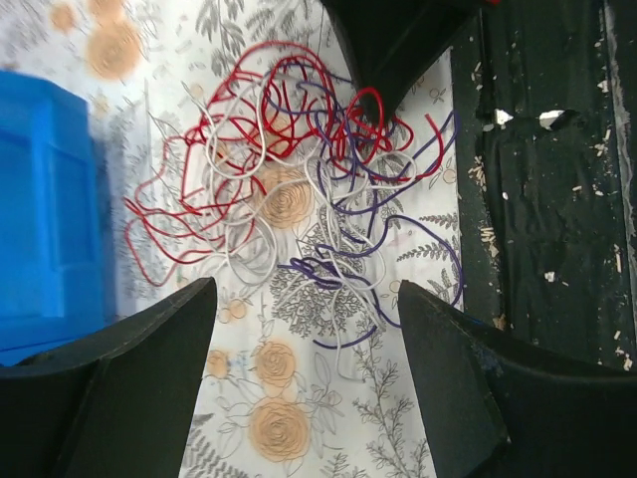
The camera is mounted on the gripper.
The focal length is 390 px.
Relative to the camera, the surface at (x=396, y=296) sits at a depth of 23.4 cm.
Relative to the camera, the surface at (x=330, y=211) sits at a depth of 24.5 cm.
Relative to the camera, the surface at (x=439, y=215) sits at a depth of 23.2 cm.
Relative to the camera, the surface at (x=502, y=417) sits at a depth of 7.1 cm.
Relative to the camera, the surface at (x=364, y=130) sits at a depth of 24.1 cm.
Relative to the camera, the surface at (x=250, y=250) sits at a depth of 25.5 cm.
